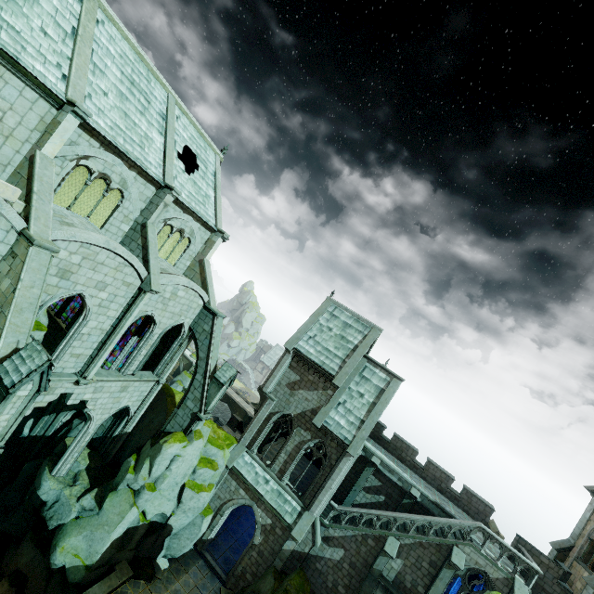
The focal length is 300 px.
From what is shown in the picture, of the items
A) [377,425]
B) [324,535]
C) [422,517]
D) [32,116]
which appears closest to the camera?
[32,116]

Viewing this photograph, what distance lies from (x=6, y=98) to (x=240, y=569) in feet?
95.5

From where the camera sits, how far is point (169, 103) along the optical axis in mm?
19828

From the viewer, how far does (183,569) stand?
20.1m

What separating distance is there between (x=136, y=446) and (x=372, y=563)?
17.9 metres

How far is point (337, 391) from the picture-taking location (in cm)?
2322

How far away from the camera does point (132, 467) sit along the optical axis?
1833 cm

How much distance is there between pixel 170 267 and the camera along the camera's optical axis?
19.9m

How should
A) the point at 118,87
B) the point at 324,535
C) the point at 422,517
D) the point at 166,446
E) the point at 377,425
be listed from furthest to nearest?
the point at 377,425 > the point at 324,535 > the point at 422,517 > the point at 166,446 > the point at 118,87

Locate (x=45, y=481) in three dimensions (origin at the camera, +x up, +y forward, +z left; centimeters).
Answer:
(-1123, 1811, 1531)

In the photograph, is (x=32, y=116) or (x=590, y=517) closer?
(x=32, y=116)

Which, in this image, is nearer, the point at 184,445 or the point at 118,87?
the point at 118,87

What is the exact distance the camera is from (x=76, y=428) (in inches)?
874

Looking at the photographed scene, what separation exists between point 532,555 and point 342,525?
12.3m

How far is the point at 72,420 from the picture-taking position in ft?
76.8

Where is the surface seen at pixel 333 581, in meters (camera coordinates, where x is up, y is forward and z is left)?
(-19.32, 20.17, -2.49)

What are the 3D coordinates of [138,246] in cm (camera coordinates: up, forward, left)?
(294, 1728, 921)

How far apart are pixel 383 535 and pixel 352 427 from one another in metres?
6.98

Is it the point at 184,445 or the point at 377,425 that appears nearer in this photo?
the point at 184,445

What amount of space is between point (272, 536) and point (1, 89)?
91.7ft

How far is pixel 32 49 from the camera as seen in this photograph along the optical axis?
38.6 feet

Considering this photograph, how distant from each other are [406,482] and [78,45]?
32.4 m

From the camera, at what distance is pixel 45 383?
9547 mm
